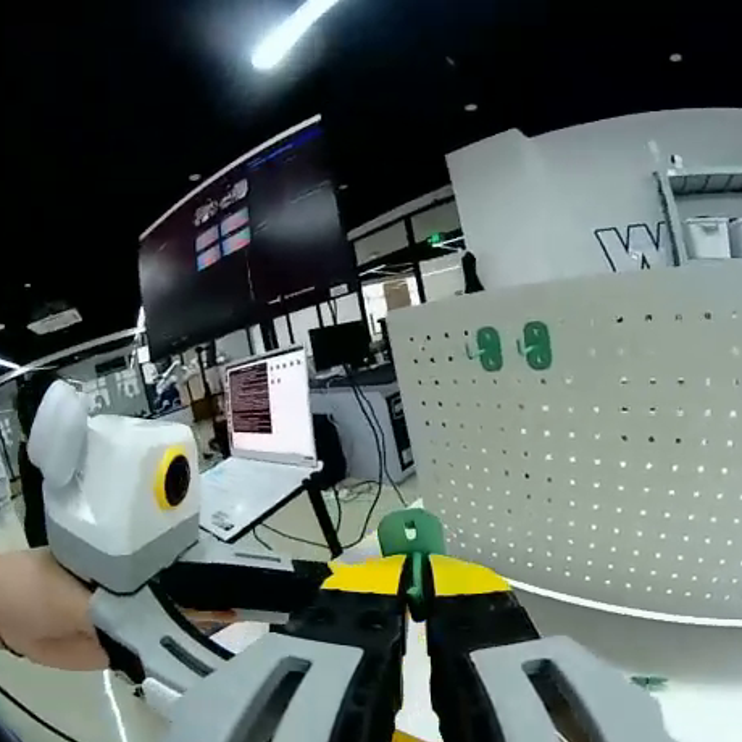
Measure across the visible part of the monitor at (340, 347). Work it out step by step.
Physical span ≈ 33.0 cm
Endpoints: (338, 325), (343, 363)
Apparent span = √((343 - 338)² + (363 - 325)²) = 38 px
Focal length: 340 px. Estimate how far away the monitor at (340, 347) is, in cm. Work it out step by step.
Depth = focal length · physical span / apparent span = 340 · 33.0 / 38 = 295.3 cm
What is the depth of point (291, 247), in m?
0.509
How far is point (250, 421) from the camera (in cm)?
75.6
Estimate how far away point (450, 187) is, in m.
3.288
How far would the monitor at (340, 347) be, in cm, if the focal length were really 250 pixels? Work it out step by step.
Depth = focal length · physical span / apparent span = 250 · 33.0 / 38 = 217.1 cm
